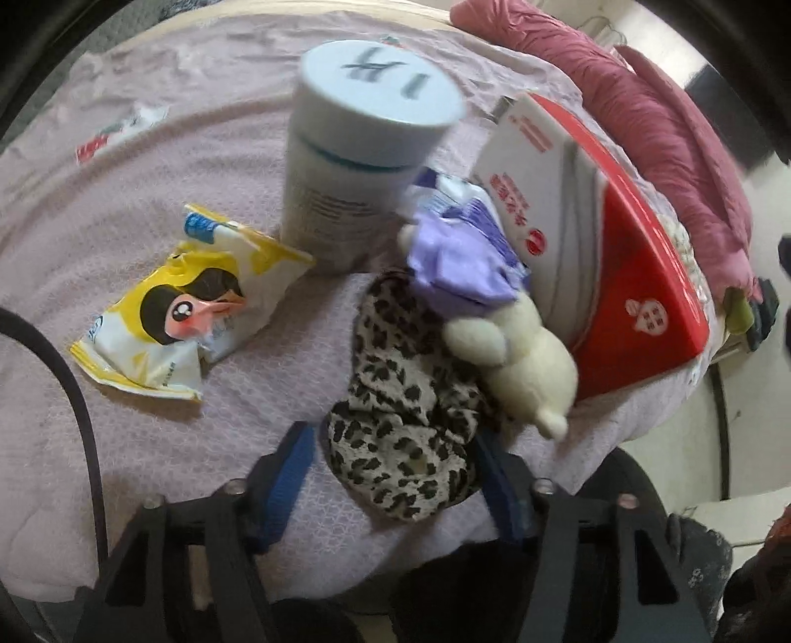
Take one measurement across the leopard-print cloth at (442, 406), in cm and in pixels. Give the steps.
Real size: about 6.2 cm
Opposite edges: (350, 380), (498, 423)
Size in the image = sqrt((498 - 350)^2 + (423 - 380)^2) = 154 px
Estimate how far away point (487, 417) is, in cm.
11.4
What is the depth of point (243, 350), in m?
0.114
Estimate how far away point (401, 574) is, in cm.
11.8
